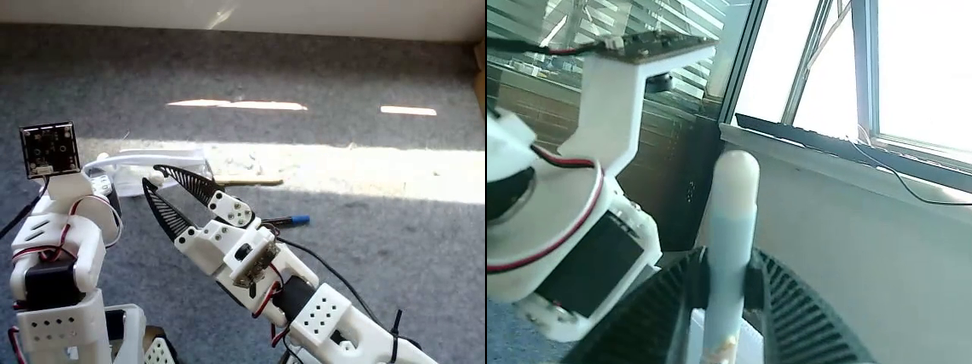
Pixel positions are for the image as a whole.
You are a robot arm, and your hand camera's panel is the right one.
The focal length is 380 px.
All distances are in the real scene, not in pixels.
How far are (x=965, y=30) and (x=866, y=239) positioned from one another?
52.1 cm

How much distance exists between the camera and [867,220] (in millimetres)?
511

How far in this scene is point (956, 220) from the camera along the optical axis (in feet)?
1.40

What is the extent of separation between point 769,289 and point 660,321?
0.03 metres

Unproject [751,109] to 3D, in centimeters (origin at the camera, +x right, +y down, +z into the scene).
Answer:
(4.5, -14.8, 78.4)

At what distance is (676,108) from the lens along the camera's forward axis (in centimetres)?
72.1

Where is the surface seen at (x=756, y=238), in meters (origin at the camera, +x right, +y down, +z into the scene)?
(0.048, 0.098, 0.667)

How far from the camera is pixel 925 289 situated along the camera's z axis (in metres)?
0.45

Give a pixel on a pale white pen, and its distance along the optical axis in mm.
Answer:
(731, 227), 110 mm

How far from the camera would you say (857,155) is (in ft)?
1.61

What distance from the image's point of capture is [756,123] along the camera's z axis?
2.081 ft

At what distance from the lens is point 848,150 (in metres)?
0.50

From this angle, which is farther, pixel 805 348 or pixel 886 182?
pixel 886 182

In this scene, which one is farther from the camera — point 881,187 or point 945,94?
point 945,94

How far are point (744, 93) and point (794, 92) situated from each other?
14.5 centimetres

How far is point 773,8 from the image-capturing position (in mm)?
743

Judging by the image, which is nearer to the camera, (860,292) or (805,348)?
(805,348)
